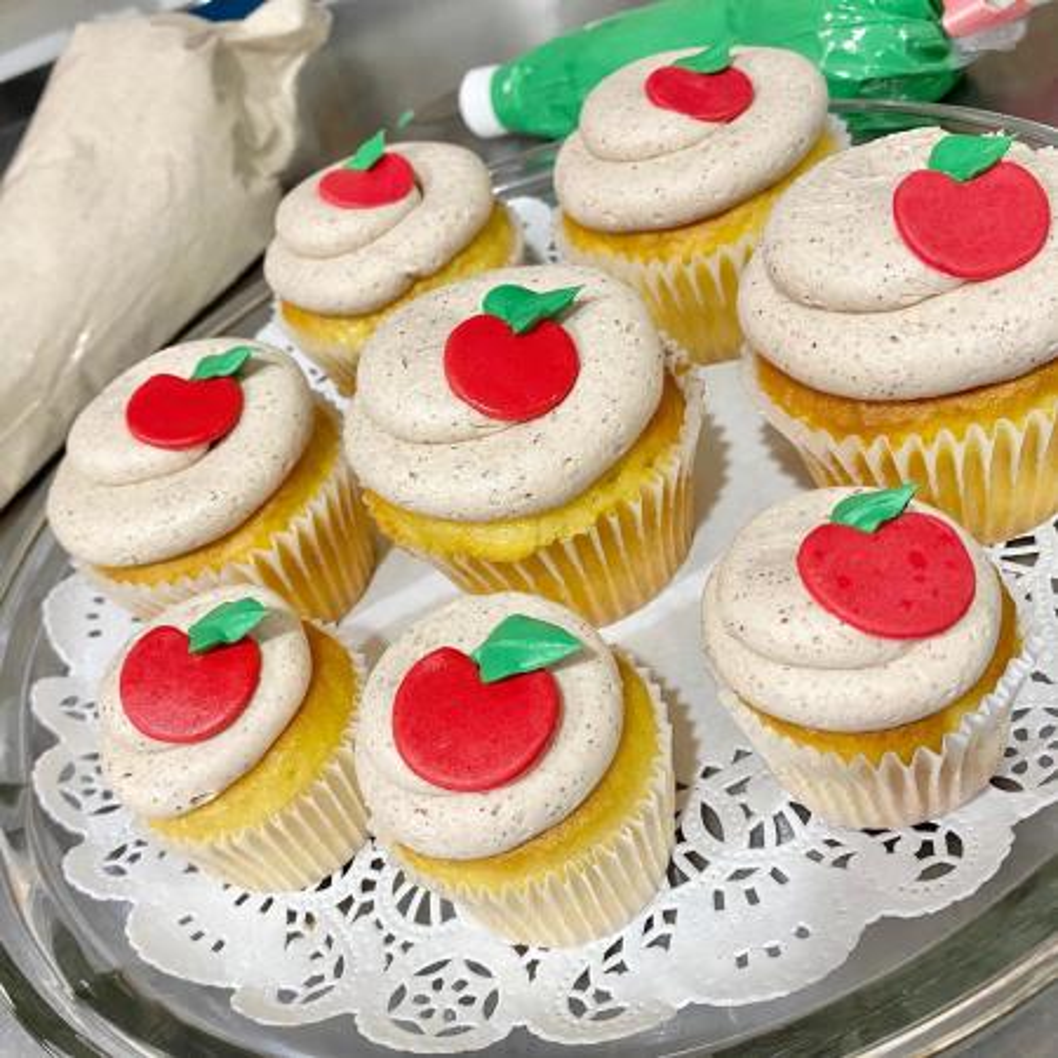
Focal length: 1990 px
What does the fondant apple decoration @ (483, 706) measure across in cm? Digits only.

4

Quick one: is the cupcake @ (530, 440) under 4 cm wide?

Nope.

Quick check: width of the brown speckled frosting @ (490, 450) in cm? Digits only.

8

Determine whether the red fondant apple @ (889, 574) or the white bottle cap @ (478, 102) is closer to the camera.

red fondant apple

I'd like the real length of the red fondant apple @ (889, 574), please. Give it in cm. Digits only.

4

